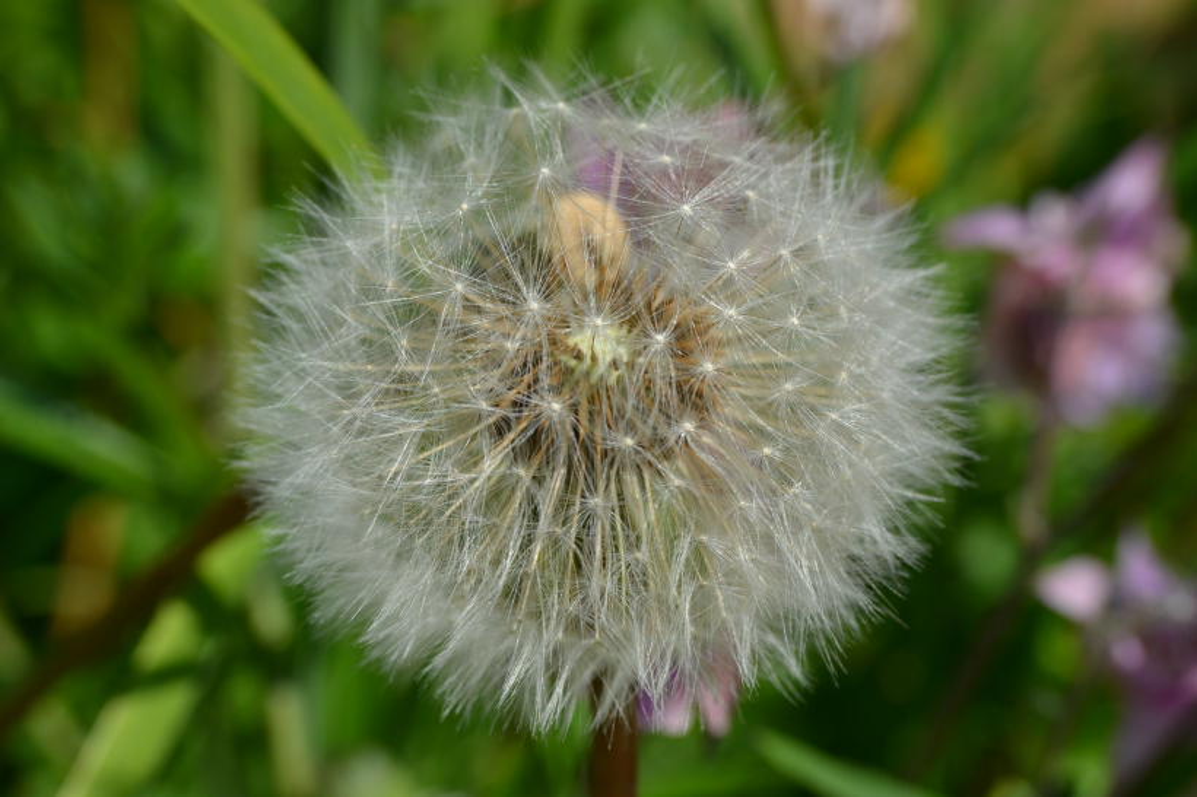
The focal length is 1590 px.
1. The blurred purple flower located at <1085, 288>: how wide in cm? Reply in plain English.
The true width of the blurred purple flower located at <1085, 288> is 1.9cm.
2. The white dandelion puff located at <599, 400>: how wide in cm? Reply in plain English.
The true width of the white dandelion puff located at <599, 400> is 4.3cm.
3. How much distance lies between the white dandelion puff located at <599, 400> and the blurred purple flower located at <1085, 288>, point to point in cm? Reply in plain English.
A string stretched from the white dandelion puff located at <599, 400> to the blurred purple flower located at <1085, 288> would measure 5.5cm.
